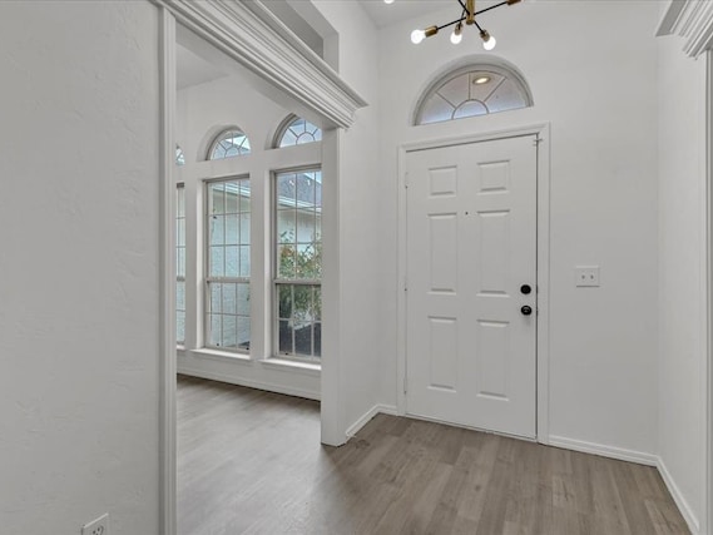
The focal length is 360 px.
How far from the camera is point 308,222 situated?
3.56m

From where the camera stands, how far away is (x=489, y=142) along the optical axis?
2618 mm

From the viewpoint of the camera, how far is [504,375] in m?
2.60

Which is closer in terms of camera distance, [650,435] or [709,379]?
[709,379]

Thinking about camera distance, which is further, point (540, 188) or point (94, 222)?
point (540, 188)

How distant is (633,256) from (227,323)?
371 centimetres

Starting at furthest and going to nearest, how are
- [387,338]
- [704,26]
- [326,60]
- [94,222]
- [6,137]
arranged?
1. [387,338]
2. [326,60]
3. [704,26]
4. [94,222]
5. [6,137]

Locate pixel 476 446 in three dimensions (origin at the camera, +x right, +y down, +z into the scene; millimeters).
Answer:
(829, 1231, 2437)

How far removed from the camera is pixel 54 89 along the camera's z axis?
1.08 m

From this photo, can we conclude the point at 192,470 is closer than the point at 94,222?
No

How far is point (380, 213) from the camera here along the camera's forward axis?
3033mm

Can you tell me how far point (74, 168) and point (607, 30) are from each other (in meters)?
3.02

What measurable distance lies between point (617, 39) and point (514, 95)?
0.65 metres

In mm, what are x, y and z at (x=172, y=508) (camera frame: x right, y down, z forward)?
(-709, 929, 1403)

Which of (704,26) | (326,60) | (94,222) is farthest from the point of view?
(326,60)

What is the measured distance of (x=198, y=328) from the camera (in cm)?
402

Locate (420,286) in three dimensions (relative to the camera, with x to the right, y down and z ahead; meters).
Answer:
(0.52, 0.15, 2.88)

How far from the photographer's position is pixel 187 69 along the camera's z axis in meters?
3.74

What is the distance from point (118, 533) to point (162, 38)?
177 centimetres

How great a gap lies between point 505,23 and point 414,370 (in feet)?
8.90

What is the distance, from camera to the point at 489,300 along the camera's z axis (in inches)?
104

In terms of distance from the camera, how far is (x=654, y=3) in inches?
85.4

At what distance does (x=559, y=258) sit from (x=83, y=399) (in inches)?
104
